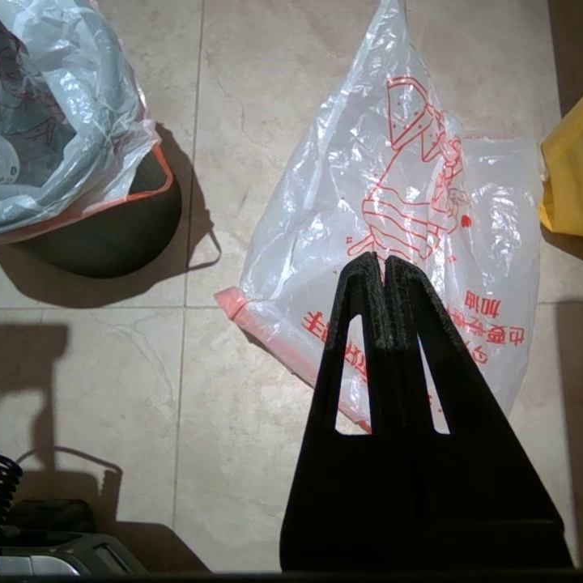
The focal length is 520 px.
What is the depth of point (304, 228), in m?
0.620
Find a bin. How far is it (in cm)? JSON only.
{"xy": [97, 236], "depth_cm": 54.9}
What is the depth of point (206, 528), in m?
0.617
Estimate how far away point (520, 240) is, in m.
0.588
